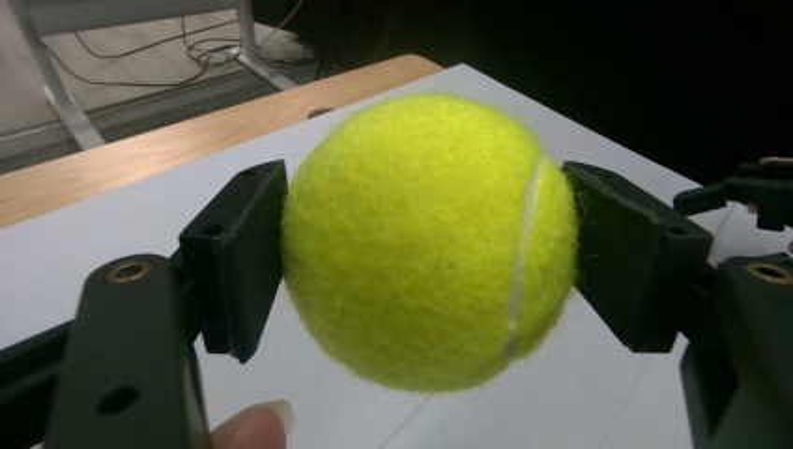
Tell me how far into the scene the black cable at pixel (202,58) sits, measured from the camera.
The black cable at pixel (202,58) appears at a camera distance of 195.7 cm.
